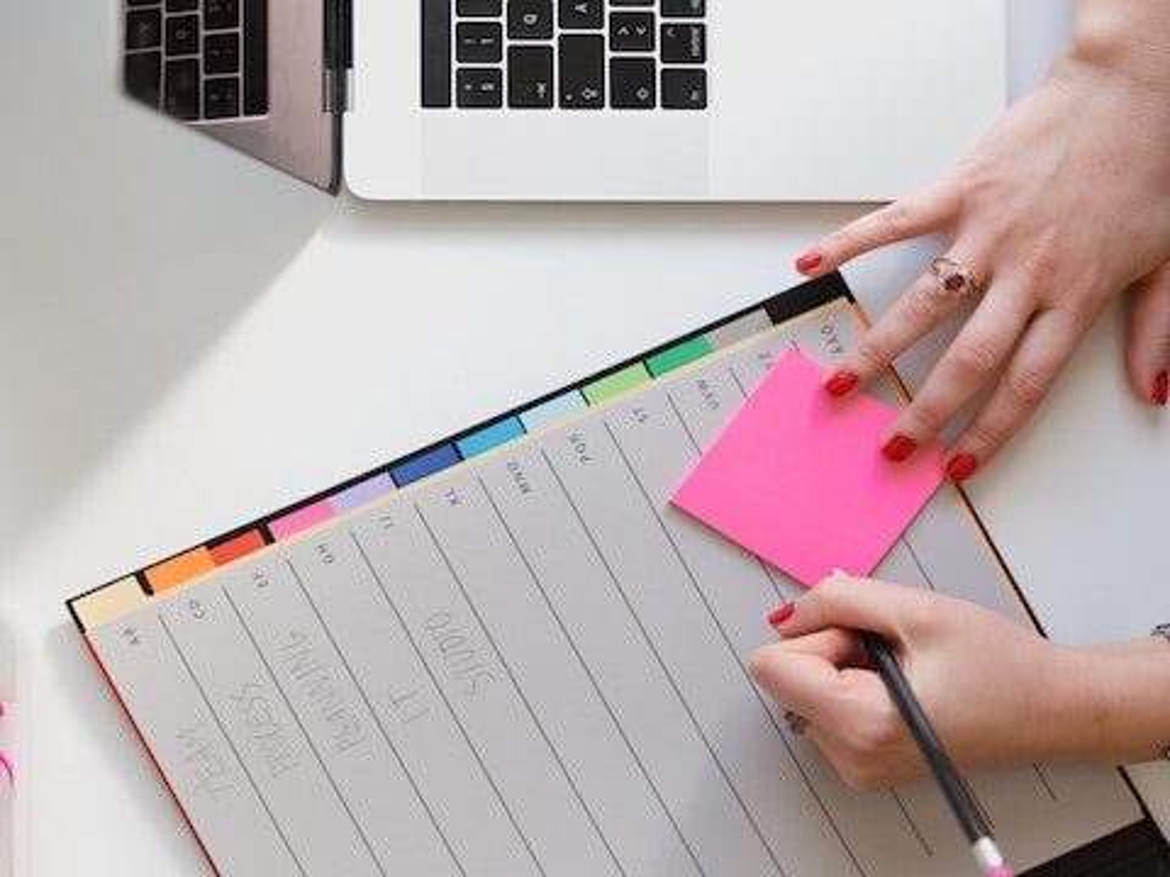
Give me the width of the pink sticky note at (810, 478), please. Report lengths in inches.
Roughly 3.2 inches.
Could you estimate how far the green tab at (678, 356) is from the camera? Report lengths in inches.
Maybe 34.7 inches.
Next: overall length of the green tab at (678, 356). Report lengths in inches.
Around 1.0 inches, longest side.
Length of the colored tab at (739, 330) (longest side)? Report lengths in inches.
I'd say 1.0 inches.
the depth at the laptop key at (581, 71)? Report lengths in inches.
Close to 34.3 inches.
